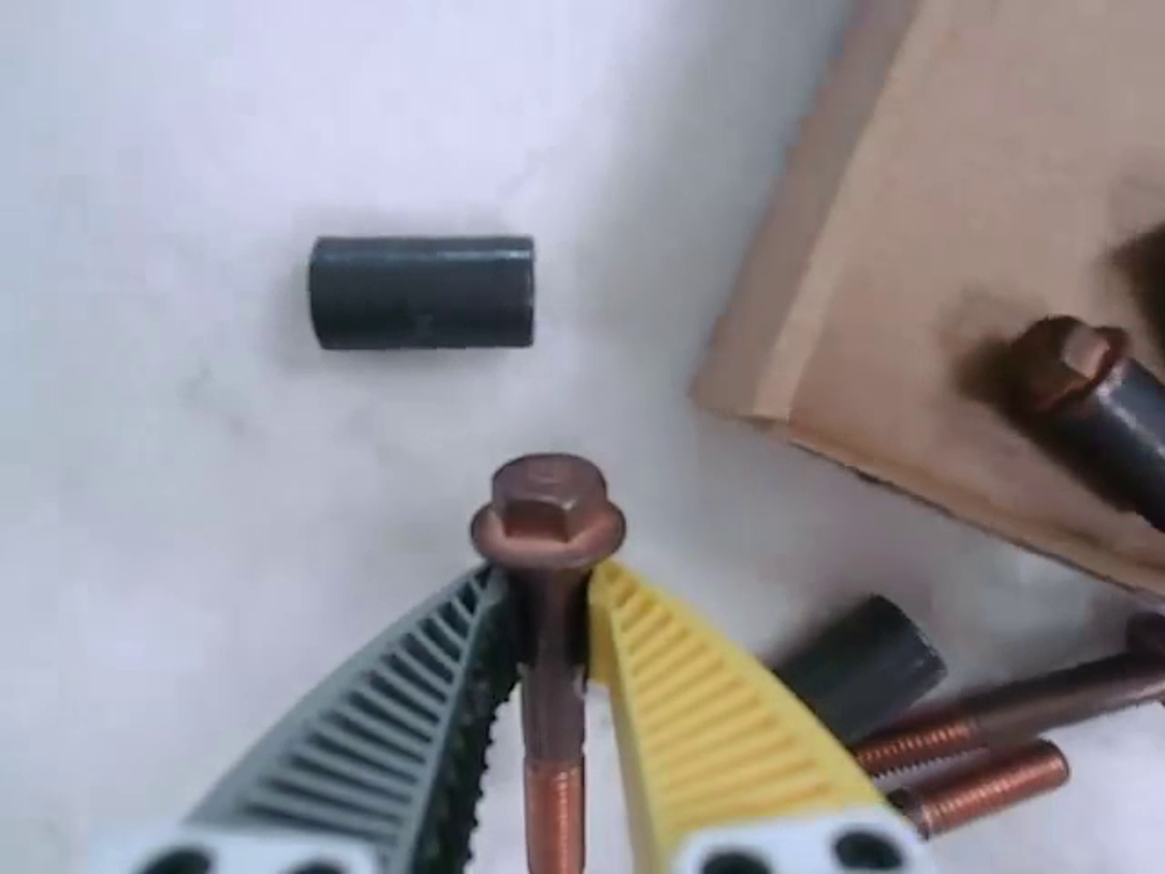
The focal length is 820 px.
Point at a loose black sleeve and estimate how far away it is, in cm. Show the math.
Location: (423, 294)
Edges: (308, 294), (534, 292)
Apparent span = √((534 - 308)² + (294 - 292)²) = 226 px
Real span ≈ 3.5 cm
Distance = focal length · real span / apparent span = 820 · 3.5 / 226 = 12.7 cm
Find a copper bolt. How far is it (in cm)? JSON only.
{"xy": [548, 519], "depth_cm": 11.3}
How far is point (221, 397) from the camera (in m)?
0.145
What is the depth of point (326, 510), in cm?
14.8
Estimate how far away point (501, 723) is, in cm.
15.2
